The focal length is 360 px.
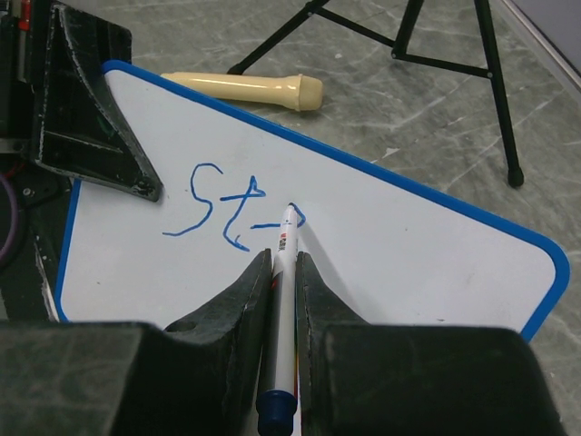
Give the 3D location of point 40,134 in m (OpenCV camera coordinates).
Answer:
(-0.156, -0.049, 0.214)

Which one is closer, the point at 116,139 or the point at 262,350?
the point at 262,350

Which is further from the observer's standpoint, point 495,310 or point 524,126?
point 524,126

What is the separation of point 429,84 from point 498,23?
171 millimetres

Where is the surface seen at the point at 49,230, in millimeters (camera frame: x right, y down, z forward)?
(-329, 19, 468)

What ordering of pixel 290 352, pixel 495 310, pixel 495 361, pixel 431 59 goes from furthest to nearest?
pixel 431 59 > pixel 495 310 > pixel 290 352 > pixel 495 361

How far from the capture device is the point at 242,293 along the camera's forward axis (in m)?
0.098

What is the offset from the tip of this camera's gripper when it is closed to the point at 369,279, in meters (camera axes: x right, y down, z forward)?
(0.046, 0.017, 0.054)

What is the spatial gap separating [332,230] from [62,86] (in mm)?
187

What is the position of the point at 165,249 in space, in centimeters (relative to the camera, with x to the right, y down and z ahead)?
(-9.1, 2.3, 24.6)

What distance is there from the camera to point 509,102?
0.523 metres

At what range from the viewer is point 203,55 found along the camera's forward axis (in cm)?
55.3

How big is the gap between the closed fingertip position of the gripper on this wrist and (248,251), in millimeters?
81

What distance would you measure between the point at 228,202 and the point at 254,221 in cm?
2.1

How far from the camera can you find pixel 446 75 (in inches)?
21.17

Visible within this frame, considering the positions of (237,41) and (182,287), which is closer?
(182,287)

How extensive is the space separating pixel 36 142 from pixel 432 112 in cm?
48.1

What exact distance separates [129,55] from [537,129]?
534 millimetres

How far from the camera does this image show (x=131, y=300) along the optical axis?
0.264m

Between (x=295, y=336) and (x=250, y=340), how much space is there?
0.030 m

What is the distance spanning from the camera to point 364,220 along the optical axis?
19.7cm

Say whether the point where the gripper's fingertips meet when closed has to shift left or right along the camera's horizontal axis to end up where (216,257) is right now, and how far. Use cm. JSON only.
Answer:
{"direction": "left", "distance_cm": 4.8}

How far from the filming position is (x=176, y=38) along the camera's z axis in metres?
0.564

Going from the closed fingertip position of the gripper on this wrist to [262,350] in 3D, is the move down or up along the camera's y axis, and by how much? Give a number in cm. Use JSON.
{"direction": "down", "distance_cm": 1.9}

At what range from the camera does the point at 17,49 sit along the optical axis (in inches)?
8.20

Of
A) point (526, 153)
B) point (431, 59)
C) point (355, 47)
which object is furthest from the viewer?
point (355, 47)

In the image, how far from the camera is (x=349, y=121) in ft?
1.693
